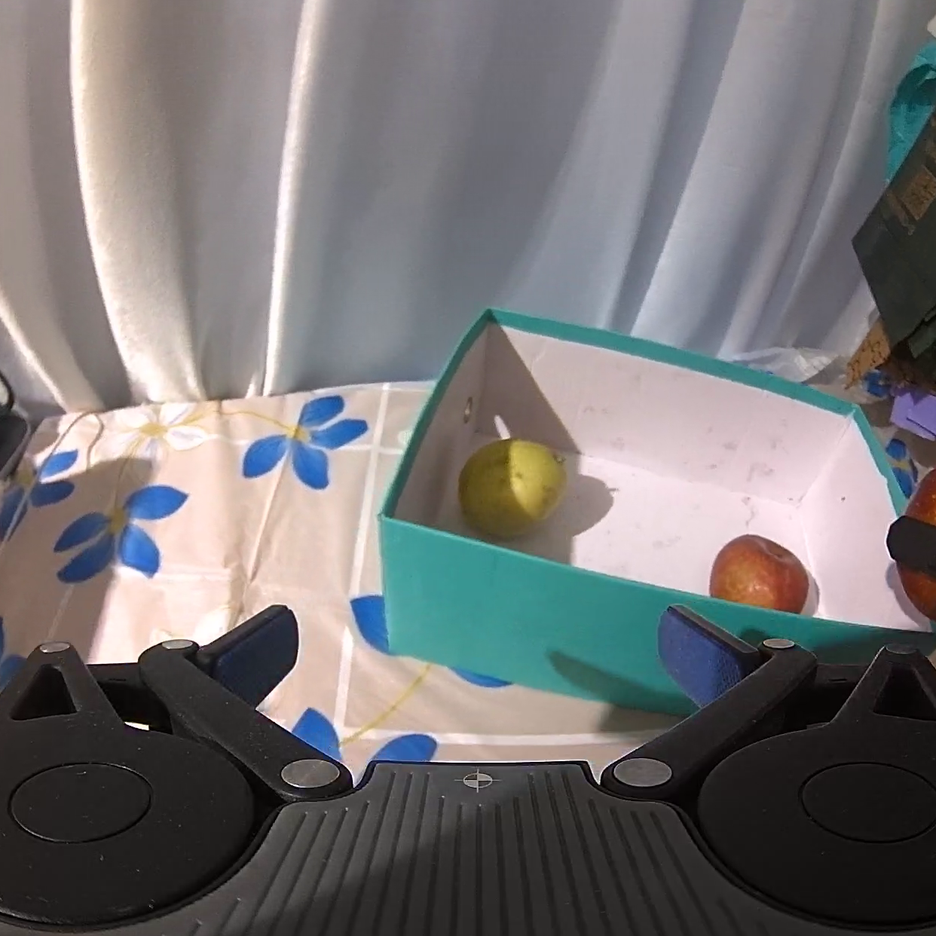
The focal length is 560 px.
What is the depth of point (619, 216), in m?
0.437
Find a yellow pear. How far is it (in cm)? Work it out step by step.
Position in the image: (513, 481)
Opposite edges: (464, 464), (554, 509)
Apparent size = sqrt((554 - 464)**2 + (509 - 464)**2) = 101 px
Physical size ~ 6.2 cm
Distance = focal length * physical size / apparent size = 560 * 6.2 / 101 = 34.4 cm
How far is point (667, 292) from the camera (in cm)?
50.5
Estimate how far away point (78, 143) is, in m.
0.249
